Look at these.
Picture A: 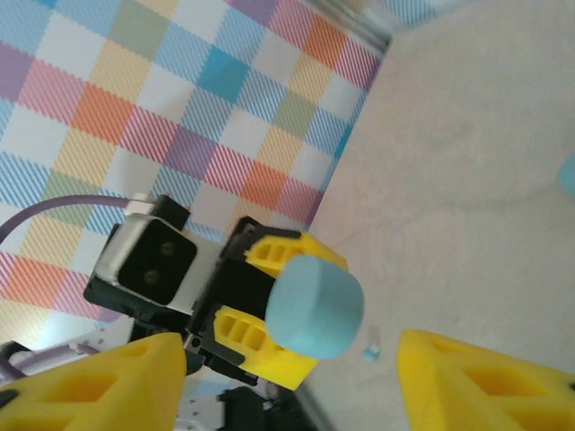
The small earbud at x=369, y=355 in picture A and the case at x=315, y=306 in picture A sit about 15.9 inches from each other.
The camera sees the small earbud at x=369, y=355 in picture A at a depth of 19.1 inches.
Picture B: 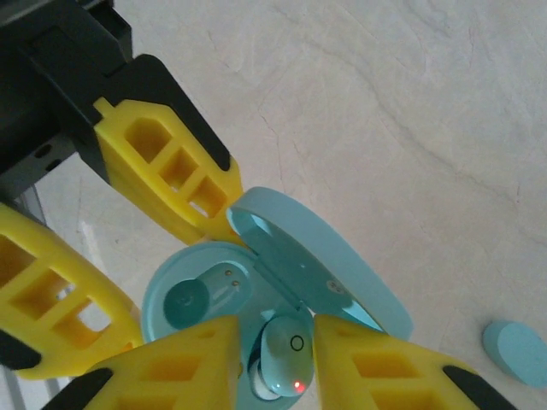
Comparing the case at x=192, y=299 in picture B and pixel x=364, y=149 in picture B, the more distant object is pixel x=364, y=149 in picture B.
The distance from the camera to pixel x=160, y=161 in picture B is 3.6 inches.
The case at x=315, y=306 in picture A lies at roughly 5.0 inches from the camera.
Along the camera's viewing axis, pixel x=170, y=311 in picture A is 9.4 inches out.
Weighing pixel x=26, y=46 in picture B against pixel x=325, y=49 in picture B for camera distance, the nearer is pixel x=26, y=46 in picture B.
